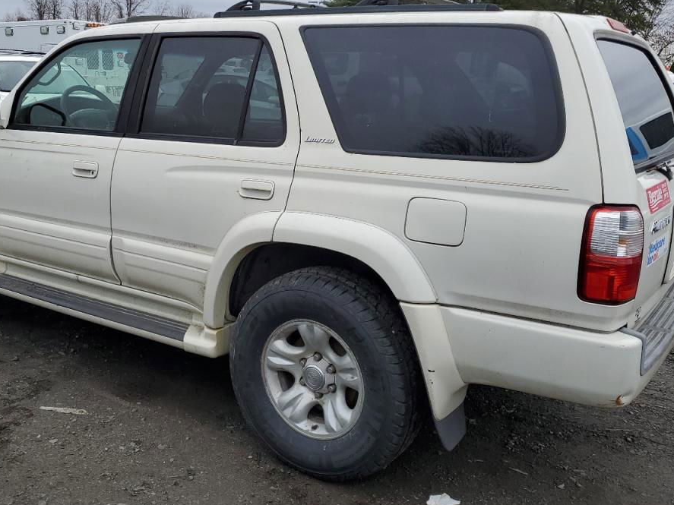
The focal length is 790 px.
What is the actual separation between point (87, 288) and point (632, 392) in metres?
2.64

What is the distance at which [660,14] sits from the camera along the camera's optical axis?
48882 mm

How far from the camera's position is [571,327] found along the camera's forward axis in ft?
8.96

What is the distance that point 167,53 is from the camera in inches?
146

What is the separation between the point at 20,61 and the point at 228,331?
991 cm

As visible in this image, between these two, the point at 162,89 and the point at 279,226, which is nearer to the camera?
the point at 279,226

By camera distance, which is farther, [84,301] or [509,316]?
[84,301]

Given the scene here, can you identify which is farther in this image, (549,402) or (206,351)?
(549,402)

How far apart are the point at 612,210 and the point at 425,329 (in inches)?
29.8

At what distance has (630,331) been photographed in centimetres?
274

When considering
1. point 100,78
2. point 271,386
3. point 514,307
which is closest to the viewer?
point 514,307

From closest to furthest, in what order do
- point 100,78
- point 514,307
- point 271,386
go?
point 514,307
point 271,386
point 100,78

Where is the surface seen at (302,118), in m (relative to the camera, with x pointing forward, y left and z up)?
(3.19, 0.14, 0.55)

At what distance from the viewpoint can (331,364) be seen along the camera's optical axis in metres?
3.16

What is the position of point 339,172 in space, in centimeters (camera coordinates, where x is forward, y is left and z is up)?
(308, -1, 31)

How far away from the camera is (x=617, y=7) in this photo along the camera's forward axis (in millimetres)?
48114

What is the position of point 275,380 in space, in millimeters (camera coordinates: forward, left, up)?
(3295, 257, -533)

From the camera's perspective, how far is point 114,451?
343cm

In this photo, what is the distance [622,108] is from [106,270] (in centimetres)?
243

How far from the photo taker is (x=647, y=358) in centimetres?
276

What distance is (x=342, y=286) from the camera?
10.0 feet

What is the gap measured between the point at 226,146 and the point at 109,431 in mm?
1420

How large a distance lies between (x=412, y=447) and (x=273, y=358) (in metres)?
0.85
